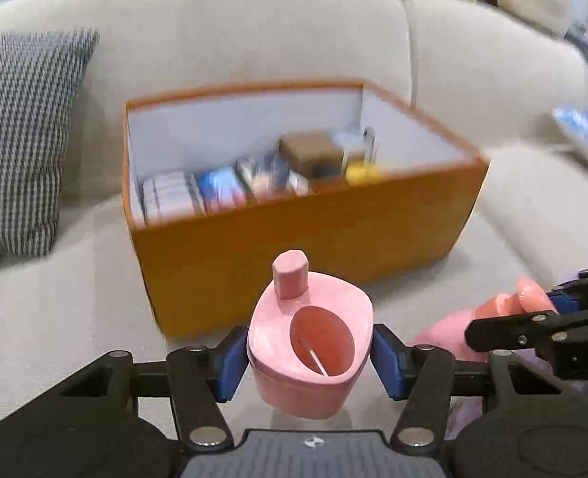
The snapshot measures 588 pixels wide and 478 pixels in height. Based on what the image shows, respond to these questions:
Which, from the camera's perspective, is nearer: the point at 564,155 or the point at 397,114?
the point at 397,114

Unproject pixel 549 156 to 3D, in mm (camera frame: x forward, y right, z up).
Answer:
(576, 516, 172)

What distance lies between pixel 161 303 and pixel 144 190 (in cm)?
17.8

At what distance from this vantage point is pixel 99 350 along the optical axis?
0.778 feet

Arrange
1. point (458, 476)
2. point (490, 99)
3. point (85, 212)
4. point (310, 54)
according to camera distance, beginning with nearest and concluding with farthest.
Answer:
point (458, 476) → point (85, 212) → point (310, 54) → point (490, 99)

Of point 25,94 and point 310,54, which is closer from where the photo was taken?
point 25,94

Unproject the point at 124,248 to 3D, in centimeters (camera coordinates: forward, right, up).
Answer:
(31.2, -16.2, -0.8)

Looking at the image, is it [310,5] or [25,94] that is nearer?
[25,94]

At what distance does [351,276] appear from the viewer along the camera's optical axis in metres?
0.290

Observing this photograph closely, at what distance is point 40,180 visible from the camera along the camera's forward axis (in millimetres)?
281

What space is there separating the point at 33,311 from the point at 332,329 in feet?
0.899

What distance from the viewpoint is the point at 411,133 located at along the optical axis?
0.353 meters

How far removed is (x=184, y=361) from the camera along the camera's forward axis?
0.301 feet

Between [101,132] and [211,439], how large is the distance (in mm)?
397

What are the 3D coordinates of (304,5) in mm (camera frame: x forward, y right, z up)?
(396, 9, 306)

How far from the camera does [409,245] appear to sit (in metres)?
0.300

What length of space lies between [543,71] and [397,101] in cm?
54.6

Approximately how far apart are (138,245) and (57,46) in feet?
0.834

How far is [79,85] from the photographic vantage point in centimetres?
29.5

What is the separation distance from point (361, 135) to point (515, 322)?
0.331m

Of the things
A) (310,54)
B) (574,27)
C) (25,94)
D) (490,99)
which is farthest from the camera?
(574,27)

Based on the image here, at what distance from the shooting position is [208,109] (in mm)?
344

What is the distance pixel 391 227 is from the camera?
27.0cm
